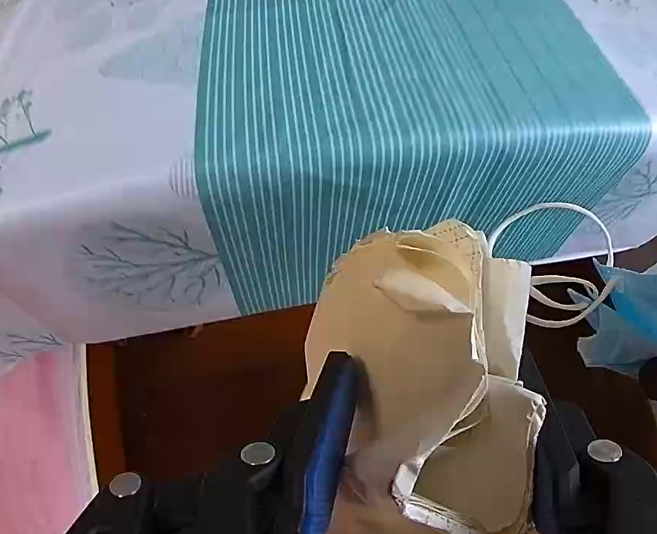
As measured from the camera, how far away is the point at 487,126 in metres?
0.185

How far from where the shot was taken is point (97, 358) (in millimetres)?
605

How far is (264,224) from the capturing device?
0.650 ft

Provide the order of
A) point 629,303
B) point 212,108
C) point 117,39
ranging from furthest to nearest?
point 117,39 > point 212,108 > point 629,303

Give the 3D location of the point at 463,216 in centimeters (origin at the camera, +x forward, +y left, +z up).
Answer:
(22.6, -6.9, 2.6)

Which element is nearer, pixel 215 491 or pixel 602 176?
pixel 215 491

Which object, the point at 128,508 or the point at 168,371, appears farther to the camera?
the point at 168,371

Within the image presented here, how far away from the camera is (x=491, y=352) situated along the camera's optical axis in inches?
4.02

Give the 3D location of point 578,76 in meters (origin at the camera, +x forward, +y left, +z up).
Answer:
(0.207, -0.133, 0.106)

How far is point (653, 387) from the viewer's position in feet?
0.446

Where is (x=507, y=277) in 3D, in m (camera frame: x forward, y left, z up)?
(0.109, -0.045, -0.003)

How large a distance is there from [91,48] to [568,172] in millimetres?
265

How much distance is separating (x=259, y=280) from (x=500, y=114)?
147mm

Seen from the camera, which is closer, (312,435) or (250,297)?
(312,435)

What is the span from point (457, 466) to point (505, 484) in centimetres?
1.1

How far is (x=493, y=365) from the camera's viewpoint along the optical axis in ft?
0.331

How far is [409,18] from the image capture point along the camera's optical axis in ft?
0.713

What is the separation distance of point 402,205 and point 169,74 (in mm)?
128

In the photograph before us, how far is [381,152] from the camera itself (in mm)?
180

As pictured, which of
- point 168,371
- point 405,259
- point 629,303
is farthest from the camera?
point 168,371

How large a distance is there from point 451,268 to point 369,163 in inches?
3.35

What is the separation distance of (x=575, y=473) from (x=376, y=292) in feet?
0.193

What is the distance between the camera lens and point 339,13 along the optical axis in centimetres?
21.6
